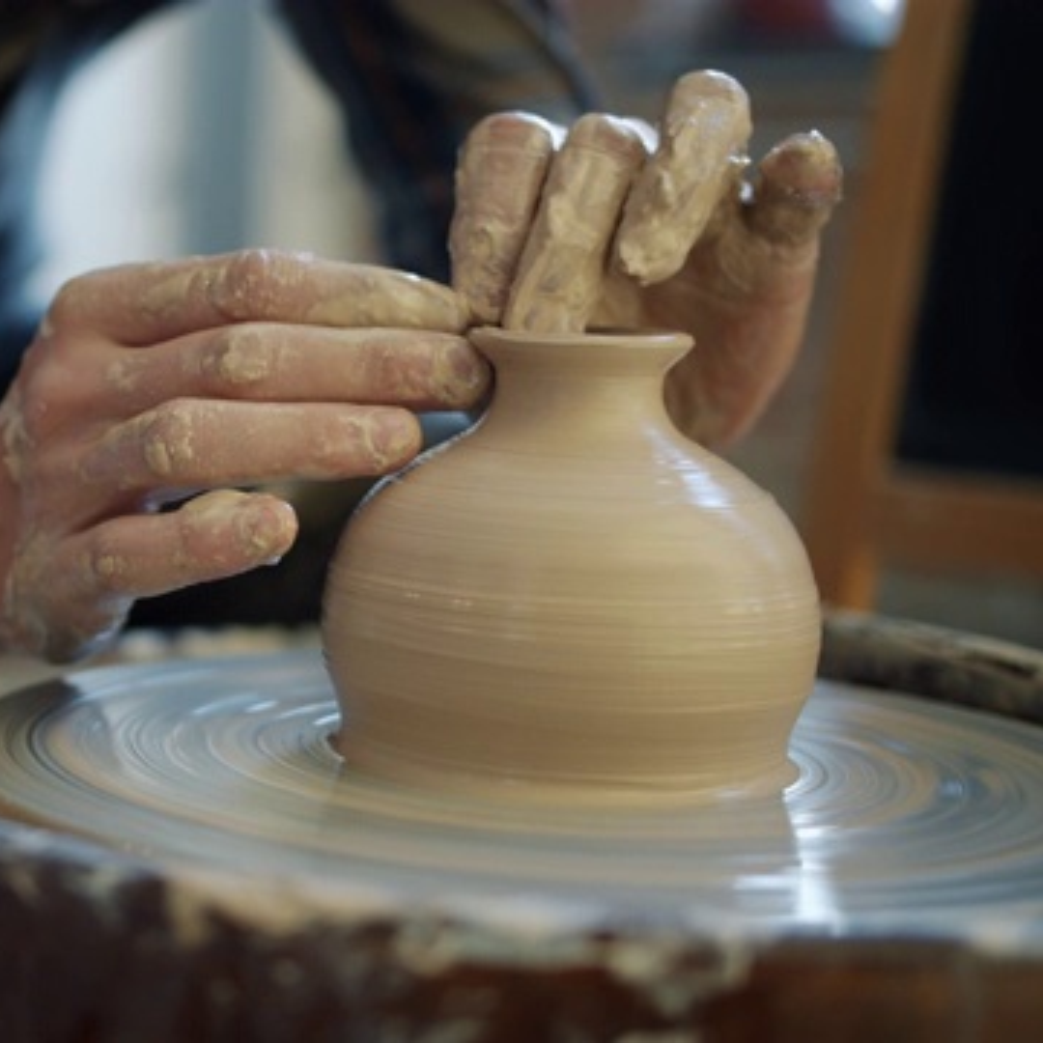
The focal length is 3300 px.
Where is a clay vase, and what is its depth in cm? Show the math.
Location: (572, 592)
Edge pixels: (328, 592), (815, 598)
Apparent size = sqrt((815 - 328)^2 + (598 - 592)^2) = 487 px
True size ≈ 13.5 cm
Depth = focal length * true size / apparent size = 3300 * 13.5 / 487 = 91.5 cm
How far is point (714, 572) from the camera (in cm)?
90.9
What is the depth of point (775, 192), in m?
0.998
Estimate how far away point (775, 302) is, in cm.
104.7
